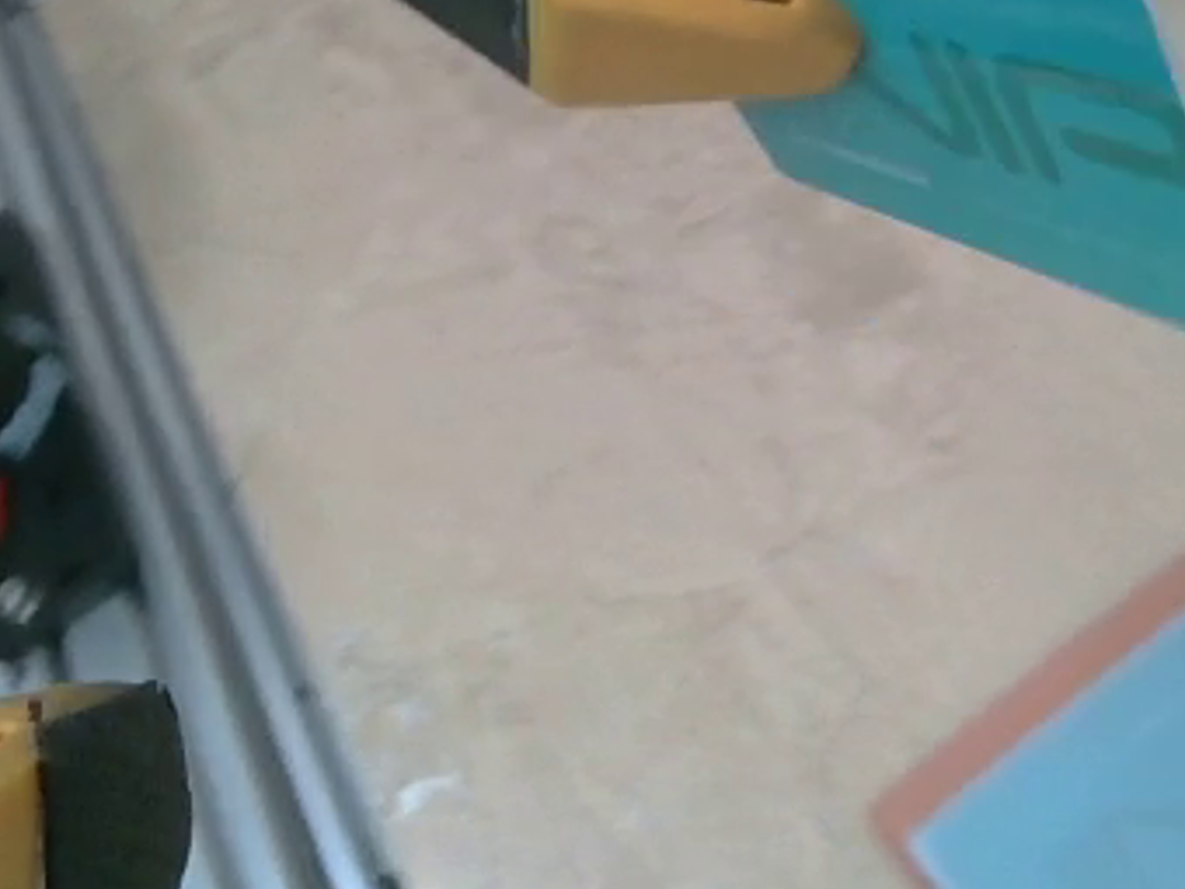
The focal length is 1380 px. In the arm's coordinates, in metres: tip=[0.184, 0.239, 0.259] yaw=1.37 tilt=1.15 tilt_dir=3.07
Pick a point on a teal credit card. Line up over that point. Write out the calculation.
Teal credit card: pixel (1029, 120)
Where the gripper would land: below the image
Error right in the image ≈ 0.025 m
Error up in the image ≈ 0.070 m
Image right, in the arm's axes = (cos(yaw), sin(yaw)) = (cos(1.37), sin(1.37)) = (0.199, 0.980)
Image up, in the arm's axes = (-sin(yaw), cos(yaw)) = (-0.980, 0.199)
Move = error right × image right + error up × image up = 0.025 × (0.199, 0.980) + 0.070 × (-0.980, 0.199) = (-0.064, 0.038) m
Goal = tip + move = (0.184, 0.239) + (-0.064, 0.038) = (0.120, 0.277) m
Distance to move = √((-0.064)² + 0.038²) = 0.074 m
Lined up before moving (within 0.02 m)? 0.074 ≥ 0.02, so no
